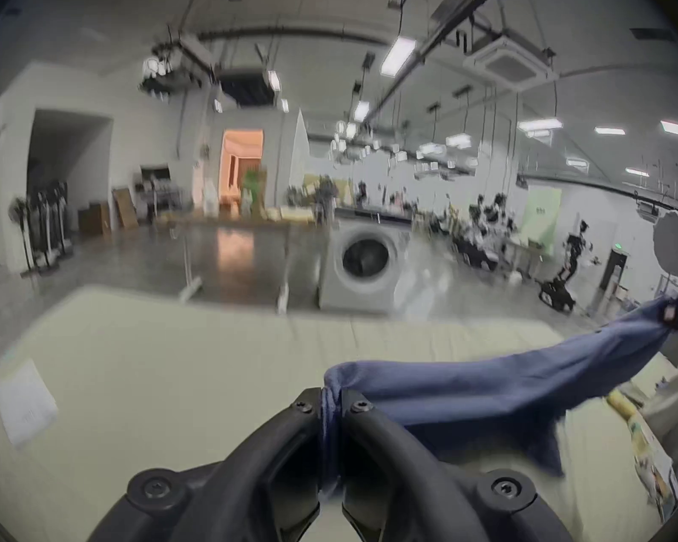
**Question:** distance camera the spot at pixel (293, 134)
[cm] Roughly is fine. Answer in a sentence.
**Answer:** The camera sees the spot at pixel (293, 134) at a depth of 558 centimeters.

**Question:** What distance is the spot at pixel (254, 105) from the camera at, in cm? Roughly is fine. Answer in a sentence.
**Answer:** From the lens, the spot at pixel (254, 105) is about 520 centimeters away.

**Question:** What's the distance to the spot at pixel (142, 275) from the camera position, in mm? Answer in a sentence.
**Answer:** The distance from the camera to the spot at pixel (142, 275) is 1876 millimeters.

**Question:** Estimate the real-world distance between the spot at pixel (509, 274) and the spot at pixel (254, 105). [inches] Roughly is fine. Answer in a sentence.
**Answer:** As the crow flies, the spot at pixel (509, 274) to the spot at pixel (254, 105) is 281 inches.

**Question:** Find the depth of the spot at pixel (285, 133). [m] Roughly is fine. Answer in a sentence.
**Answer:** The estimated depth of the spot at pixel (285, 133) from the camera is 5.56 meters.

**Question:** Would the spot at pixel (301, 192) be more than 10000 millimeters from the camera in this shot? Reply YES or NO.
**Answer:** NO

